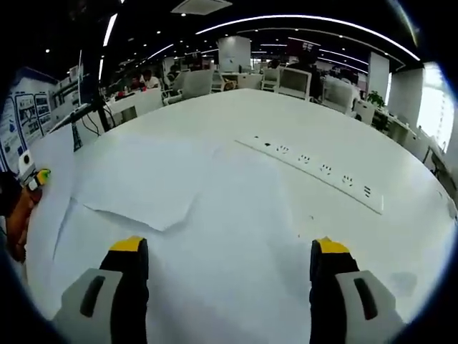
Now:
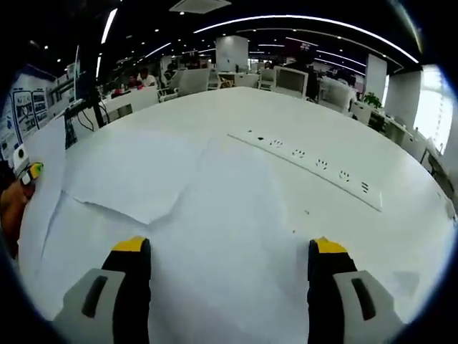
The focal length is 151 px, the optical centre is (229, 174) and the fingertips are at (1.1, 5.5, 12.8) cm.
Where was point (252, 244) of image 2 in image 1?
[259, 248]
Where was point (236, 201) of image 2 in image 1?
[244, 208]
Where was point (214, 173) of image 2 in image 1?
[223, 180]
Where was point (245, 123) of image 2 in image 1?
[251, 127]
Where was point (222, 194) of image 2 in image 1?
[231, 201]
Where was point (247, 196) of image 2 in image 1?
[255, 202]
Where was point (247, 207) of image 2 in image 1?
[255, 213]
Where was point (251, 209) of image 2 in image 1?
[259, 215]
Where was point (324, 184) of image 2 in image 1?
[328, 189]
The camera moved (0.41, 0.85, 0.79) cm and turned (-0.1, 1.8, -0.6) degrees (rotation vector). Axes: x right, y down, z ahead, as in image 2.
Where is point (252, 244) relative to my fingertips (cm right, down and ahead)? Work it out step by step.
In image 1: (259, 248)
Lens distortion: small
Without the rotation = (259, 248) rotated by (0.1, -1.8, 0.6) degrees = (253, 248)
Disparity in y = 248 - 244 = 4 px, too small to triangulate
Depth by eye ≈ 11.5 cm
Right of the camera ≈ 1.9 cm
Down from the camera ≈ 5.8 cm
Offset = (right, down, depth) - fingertips = (1.9, 5.8, 11.5) - (1.1, 5.5, 12.8) = (0.8, 0.3, -1.3) cm
Would the fingertips close on that exact spot? yes
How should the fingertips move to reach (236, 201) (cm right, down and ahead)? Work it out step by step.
In image 1: (244, 208)
Lens distortion: small
Without the rotation = (244, 208) rotated by (0.1, -1.8, 0.6) degrees = (239, 208)
Disparity in y = 208 - 201 = 7 px, too small to triangulate
Depth by eye ≈ 15.1 cm
Right of the camera = (x - centre x) · depth / focal length = (236 - 229) · 15.1 / 151 = 0.7 cm
Down from the camera = (y - centre y) · depth / focal length = (201 - 174) · 15.1 / 151 = 2.7 cm
Offset = (right, down, depth) - fingertips = (0.7, 2.7, 15.1) - (1.1, 5.5, 12.8) = (-0.4, -2.8, 2.3) cm
Would the fingertips close on that exact spot? no
